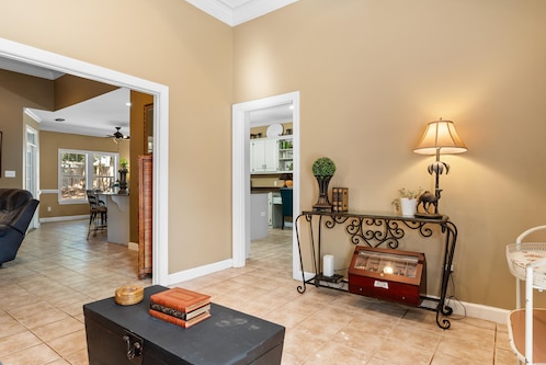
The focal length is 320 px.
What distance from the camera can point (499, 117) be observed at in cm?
263

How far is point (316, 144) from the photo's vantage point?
356 cm

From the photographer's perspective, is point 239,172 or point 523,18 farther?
point 239,172

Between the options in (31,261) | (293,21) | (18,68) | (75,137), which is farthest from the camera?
(75,137)

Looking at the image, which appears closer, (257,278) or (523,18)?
(523,18)

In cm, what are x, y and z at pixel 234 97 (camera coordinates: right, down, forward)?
(-53, -115, 424)

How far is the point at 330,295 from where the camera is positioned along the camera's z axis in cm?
326

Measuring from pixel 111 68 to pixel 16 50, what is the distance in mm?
738

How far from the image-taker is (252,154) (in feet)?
28.1

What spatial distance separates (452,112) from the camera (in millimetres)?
2809

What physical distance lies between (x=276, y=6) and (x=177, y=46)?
1.30 m

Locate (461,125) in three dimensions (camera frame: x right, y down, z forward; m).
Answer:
(1.59, -0.49, 2.78)

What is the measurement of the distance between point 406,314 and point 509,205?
1.21 metres

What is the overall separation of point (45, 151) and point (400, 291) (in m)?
9.79

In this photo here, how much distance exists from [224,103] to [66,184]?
7.58 meters

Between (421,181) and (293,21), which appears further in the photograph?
(293,21)

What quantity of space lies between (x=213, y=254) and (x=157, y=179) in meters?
1.24

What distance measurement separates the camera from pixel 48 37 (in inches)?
96.4

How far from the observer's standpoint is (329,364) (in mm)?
2031

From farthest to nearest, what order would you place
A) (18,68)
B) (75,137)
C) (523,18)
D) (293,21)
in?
(75,137)
(18,68)
(293,21)
(523,18)

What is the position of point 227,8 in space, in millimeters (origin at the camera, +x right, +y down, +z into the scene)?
(-596, -2249, 4048)

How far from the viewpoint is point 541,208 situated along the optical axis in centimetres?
250

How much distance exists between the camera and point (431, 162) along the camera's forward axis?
2899mm
